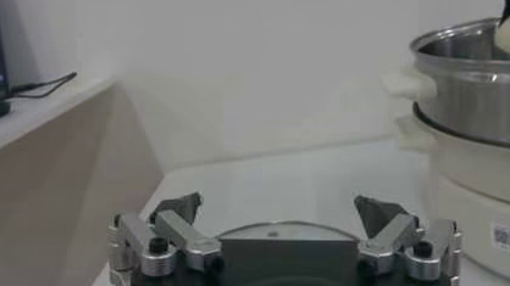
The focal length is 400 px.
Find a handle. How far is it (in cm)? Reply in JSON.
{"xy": [410, 85], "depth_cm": 40.5}
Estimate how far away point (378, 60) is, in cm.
72.4
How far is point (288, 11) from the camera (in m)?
0.71
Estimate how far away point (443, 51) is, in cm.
50.3
